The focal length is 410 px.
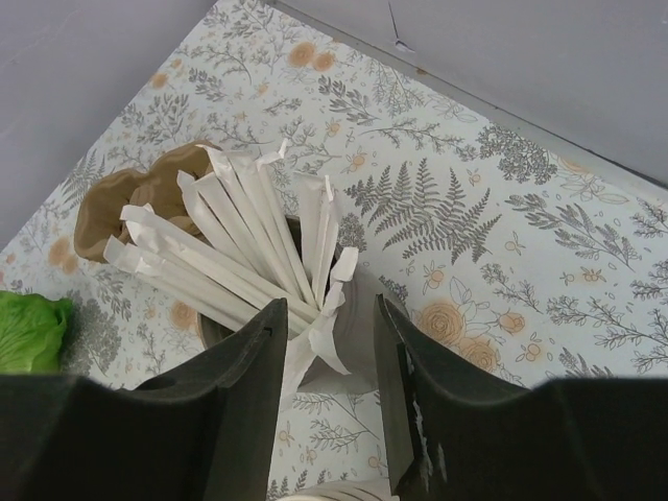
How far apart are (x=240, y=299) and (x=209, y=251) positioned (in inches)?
1.56

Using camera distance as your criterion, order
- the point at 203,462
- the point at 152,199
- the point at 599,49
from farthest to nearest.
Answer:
the point at 152,199 → the point at 599,49 → the point at 203,462

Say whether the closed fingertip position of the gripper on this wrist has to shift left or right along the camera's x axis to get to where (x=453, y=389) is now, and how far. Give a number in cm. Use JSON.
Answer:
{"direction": "right", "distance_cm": 2.2}

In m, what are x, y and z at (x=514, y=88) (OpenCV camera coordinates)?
(0.167, -0.155, 0.378)

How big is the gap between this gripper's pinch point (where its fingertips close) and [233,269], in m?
0.128

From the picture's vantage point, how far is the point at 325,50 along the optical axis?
0.517m

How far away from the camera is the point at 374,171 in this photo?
0.430 meters

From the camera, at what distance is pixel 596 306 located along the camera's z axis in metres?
0.311

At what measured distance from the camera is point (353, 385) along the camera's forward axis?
31.9cm

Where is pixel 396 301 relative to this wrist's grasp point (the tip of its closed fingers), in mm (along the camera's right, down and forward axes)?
(55, 21, 209)

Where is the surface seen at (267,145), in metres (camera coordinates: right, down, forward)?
(-0.082, -0.134, 0.502)

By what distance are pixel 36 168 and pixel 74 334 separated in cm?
31.1

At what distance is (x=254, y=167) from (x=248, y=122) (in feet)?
1.084

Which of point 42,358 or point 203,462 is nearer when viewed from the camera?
point 203,462

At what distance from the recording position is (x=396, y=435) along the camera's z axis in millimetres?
94

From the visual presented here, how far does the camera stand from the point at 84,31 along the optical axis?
1.976 ft

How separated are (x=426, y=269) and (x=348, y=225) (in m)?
0.095

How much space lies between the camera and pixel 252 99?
1.776ft

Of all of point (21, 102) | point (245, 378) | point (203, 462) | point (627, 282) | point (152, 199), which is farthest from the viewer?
point (21, 102)

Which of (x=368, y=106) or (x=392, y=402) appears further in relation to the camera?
(x=368, y=106)

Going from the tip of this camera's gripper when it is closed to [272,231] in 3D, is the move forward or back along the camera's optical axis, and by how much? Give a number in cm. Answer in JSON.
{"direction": "forward", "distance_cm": 11.0}

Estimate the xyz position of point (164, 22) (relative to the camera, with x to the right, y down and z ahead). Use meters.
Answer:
(-0.278, -0.380, 0.663)

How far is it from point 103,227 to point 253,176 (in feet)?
1.174

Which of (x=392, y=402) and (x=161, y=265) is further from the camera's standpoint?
(x=161, y=265)

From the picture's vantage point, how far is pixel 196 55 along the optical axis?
0.623 m

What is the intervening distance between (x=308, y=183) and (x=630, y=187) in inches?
11.47

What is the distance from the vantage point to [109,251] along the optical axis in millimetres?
219
